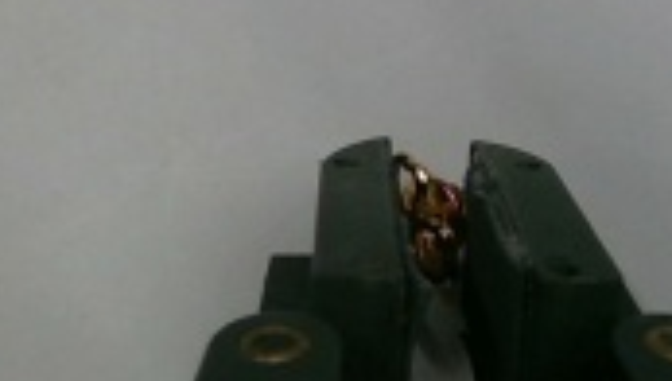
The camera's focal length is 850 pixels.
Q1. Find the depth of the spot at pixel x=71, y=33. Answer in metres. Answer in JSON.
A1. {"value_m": 0.126}

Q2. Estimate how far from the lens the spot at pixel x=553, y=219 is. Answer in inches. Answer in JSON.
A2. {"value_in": 3.1}

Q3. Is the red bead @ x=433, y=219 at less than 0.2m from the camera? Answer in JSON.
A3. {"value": true}

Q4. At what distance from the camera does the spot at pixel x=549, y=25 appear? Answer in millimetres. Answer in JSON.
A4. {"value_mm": 124}

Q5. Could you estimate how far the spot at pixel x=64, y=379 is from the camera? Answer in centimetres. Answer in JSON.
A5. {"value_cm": 11.1}

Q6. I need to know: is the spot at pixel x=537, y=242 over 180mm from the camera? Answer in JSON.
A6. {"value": false}

